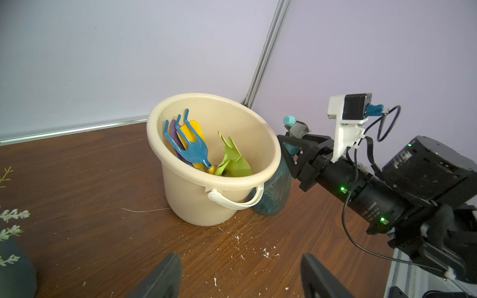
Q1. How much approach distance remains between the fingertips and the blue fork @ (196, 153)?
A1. approx. 22.7 centimeters

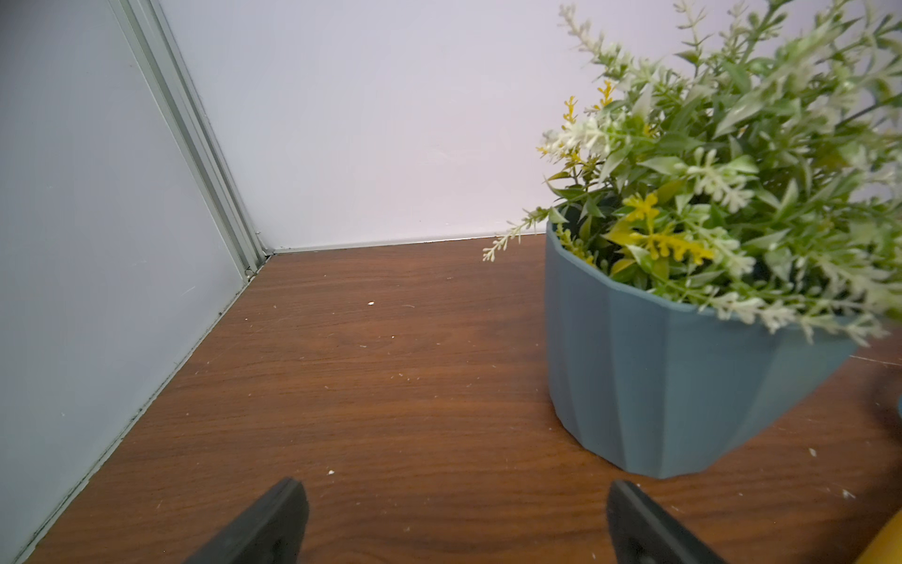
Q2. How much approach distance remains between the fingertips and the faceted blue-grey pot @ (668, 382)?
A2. approx. 4.1 centimeters

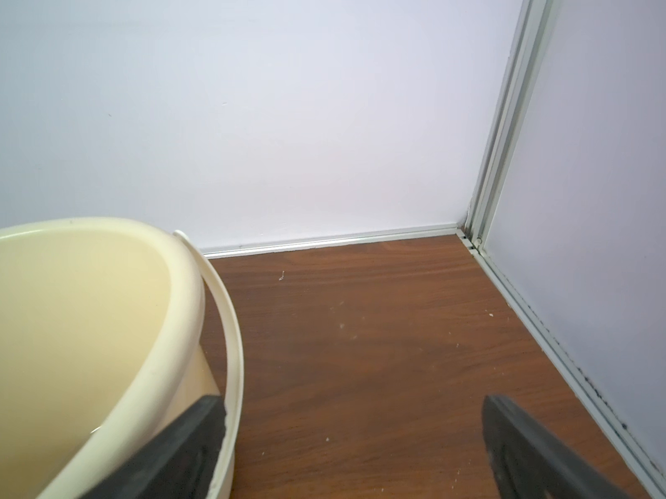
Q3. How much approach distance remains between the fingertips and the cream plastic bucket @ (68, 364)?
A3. approx. 8.9 centimeters

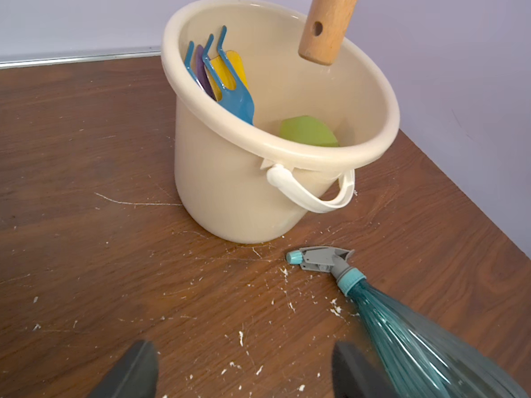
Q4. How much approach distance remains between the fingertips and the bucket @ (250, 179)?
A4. approx. 15.6 centimeters

